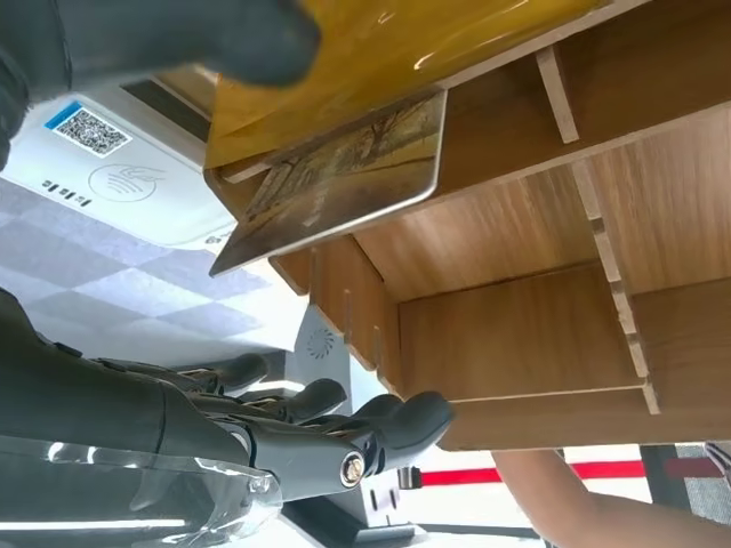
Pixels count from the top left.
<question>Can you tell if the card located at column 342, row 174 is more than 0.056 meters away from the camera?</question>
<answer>yes</answer>
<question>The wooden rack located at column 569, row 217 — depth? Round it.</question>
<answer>about 0.20 meters</answer>
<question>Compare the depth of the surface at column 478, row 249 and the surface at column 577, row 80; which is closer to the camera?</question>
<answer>the surface at column 577, row 80</answer>
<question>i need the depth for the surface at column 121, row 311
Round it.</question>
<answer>about 2.70 meters</answer>
